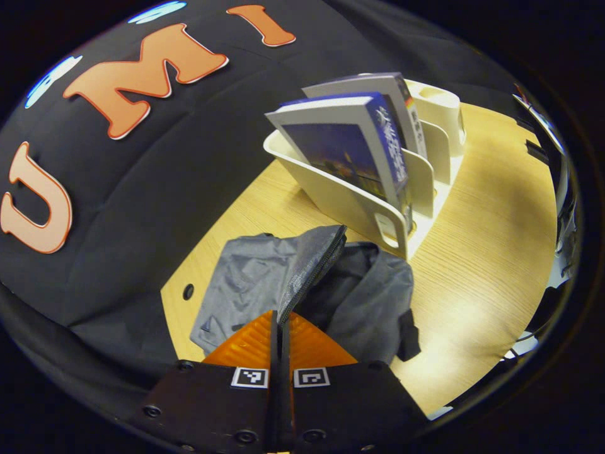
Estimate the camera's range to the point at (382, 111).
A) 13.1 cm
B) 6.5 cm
A
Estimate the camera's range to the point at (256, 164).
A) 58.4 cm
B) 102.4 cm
A
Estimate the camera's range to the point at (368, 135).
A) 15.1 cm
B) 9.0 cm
A
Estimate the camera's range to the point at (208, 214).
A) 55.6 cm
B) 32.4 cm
A
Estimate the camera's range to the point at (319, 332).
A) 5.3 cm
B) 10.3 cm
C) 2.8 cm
B
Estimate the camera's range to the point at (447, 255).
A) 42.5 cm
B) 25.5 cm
B
